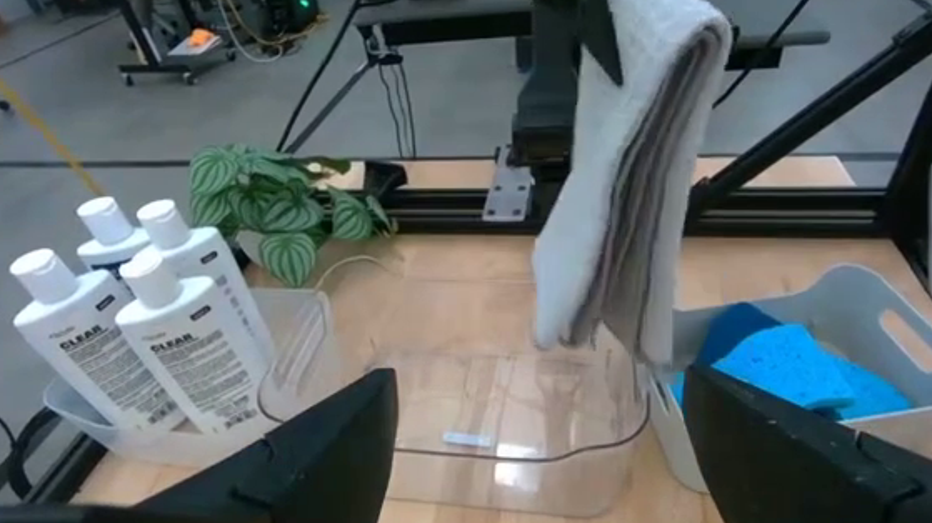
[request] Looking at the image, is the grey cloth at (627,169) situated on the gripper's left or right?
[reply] right
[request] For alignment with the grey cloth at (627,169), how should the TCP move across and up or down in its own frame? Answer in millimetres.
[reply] right by 52, then up by 24
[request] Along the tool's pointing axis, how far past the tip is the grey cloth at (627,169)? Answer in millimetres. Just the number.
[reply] 151
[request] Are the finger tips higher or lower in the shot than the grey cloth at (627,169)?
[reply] lower
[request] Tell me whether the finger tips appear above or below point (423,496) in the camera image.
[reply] above
